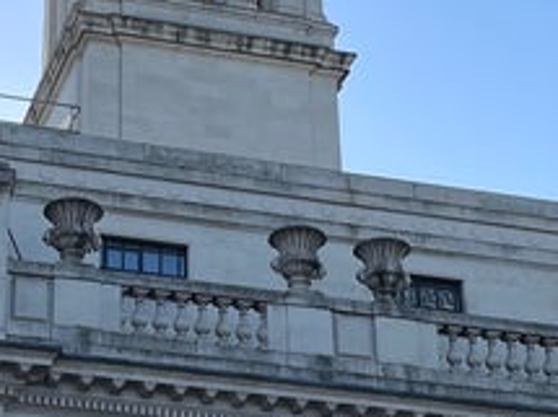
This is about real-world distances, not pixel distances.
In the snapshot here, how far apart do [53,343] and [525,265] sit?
11088 millimetres

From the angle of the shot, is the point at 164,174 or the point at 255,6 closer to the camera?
the point at 164,174

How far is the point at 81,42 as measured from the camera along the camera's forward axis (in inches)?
1663

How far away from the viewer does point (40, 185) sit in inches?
1290

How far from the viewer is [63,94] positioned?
44619 millimetres

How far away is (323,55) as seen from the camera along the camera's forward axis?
44.1m

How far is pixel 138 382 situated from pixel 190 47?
653 inches

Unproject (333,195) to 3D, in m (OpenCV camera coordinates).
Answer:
(0.97, -0.23, 34.67)

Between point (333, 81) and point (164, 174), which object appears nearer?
point (164, 174)

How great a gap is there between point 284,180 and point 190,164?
1747 mm

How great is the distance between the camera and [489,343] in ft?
99.1

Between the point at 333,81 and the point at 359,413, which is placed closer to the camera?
the point at 359,413

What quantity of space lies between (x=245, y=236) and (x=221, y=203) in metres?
0.76

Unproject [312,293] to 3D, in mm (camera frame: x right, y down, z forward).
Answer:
(512, 1309, 29623)

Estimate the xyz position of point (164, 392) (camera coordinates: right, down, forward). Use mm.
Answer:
(-1625, 2625, 27448)

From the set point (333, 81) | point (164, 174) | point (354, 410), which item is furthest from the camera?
point (333, 81)

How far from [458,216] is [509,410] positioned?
22.9ft

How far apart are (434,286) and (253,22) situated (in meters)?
11.8

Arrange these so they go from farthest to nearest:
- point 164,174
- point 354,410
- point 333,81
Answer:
point 333,81 > point 164,174 > point 354,410

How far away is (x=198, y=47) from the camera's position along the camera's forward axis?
4266cm

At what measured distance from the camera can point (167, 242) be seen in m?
33.0

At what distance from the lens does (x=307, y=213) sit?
112ft

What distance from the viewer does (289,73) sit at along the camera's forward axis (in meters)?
43.6
